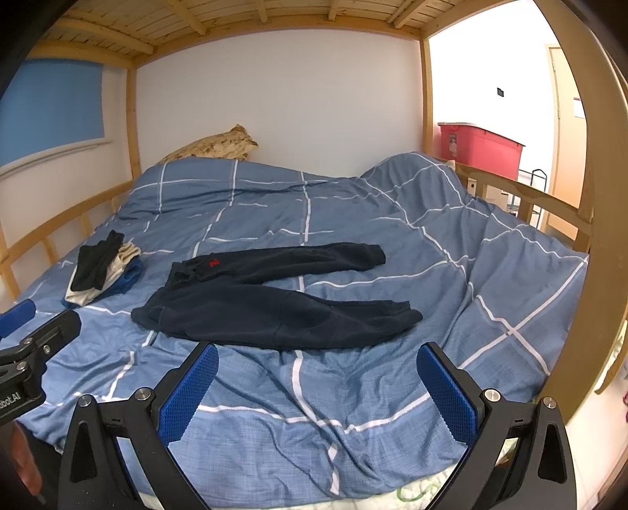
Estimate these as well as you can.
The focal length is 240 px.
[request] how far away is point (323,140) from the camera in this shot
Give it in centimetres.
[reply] 125.8 centimetres
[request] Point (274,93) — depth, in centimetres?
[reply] 109.8 centimetres
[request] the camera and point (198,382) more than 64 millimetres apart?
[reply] yes
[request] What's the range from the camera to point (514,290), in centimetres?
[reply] 33.8 centimetres
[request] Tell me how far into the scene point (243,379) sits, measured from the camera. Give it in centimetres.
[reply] 26.9 centimetres
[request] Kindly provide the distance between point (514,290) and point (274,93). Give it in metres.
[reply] 1.433 metres
